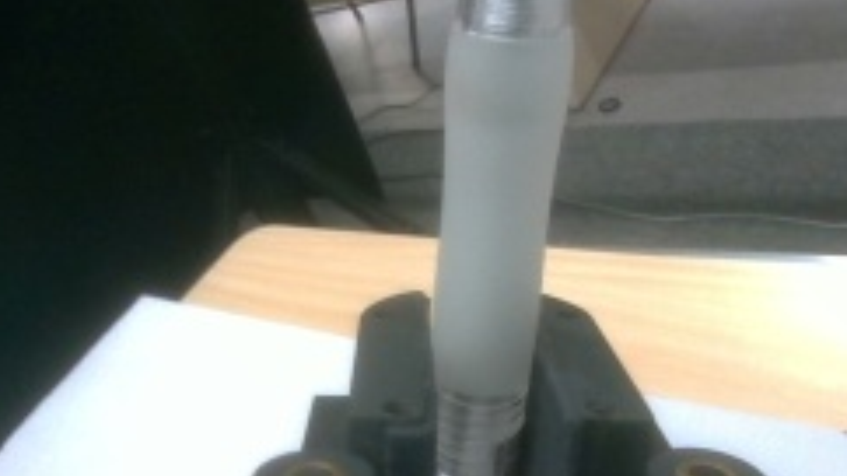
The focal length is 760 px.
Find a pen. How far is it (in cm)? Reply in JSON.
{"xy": [509, 68], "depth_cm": 6.8}
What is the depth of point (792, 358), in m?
0.305
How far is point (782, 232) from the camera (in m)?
1.300
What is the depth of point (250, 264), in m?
0.507
